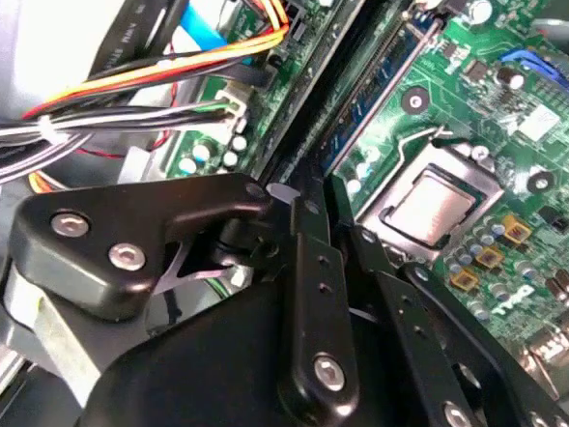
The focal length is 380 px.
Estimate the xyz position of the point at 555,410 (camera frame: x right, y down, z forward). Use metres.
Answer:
(0.064, 0.047, 0.089)

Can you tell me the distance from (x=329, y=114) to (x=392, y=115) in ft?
0.089

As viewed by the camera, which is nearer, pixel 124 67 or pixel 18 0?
pixel 124 67

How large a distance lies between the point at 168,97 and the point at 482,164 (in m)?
0.147

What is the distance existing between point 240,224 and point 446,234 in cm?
12.3

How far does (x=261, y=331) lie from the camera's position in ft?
0.251

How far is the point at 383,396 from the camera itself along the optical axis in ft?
0.243

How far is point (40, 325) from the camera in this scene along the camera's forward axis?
77 millimetres

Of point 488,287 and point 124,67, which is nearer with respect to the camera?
point 124,67

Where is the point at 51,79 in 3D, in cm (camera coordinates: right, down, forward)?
(-11.2, -6.5, 18.4)

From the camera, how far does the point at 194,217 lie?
0.315ft

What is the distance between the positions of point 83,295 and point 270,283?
39 mm

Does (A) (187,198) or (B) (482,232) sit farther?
(B) (482,232)

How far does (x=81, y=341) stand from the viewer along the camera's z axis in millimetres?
68

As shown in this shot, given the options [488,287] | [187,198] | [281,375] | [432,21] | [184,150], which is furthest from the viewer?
[488,287]

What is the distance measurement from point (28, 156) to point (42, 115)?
0.017m

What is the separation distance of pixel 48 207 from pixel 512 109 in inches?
6.77

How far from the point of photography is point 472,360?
0.100 meters

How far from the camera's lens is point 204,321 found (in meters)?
0.073

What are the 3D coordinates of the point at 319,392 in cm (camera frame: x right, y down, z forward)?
(0.6, 2.9, 6.1)

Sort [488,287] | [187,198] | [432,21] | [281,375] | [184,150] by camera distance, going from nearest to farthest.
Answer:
[281,375], [187,198], [432,21], [184,150], [488,287]

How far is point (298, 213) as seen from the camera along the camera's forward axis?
0.120 m

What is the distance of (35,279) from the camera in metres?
0.073
